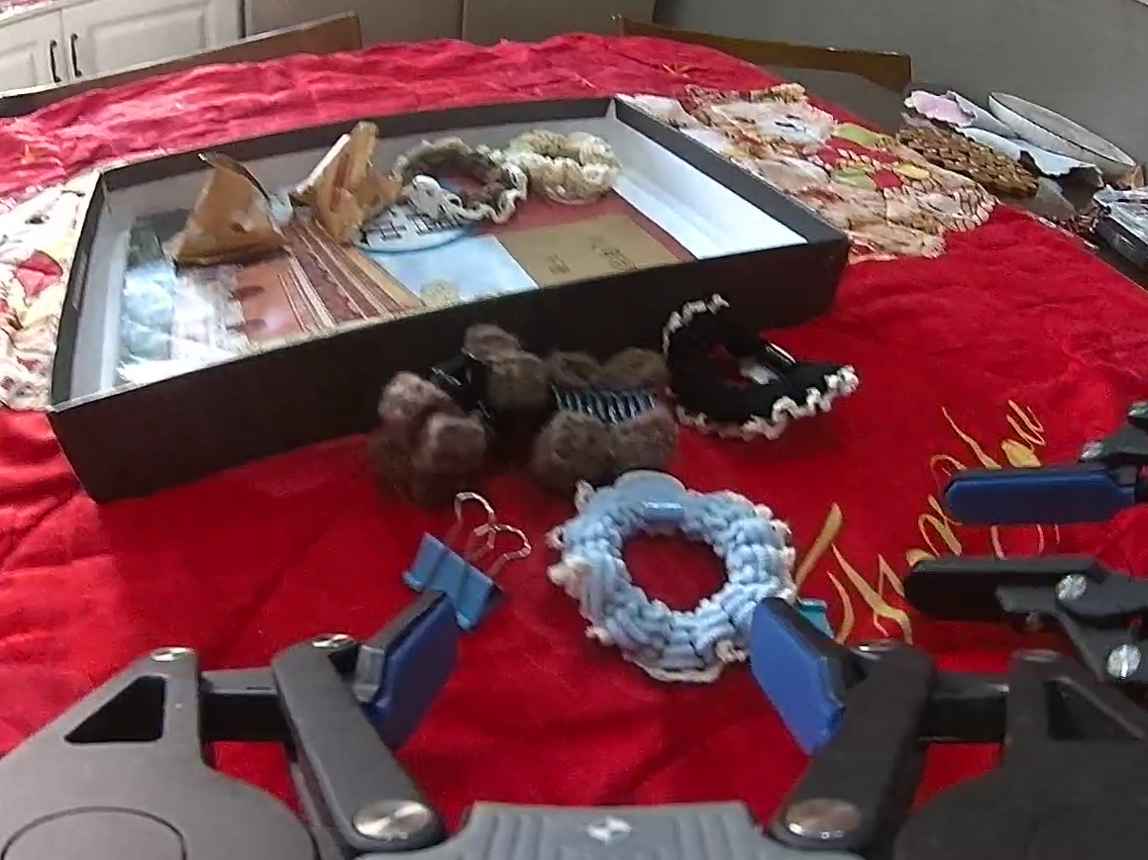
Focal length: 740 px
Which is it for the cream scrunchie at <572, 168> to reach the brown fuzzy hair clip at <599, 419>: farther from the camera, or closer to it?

closer

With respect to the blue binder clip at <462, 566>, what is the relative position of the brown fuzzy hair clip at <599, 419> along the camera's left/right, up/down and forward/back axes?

0.037 m to the right, 0.040 m up, 0.023 m forward

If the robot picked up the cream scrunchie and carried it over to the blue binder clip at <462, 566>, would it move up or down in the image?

down

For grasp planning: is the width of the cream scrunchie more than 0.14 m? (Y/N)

N

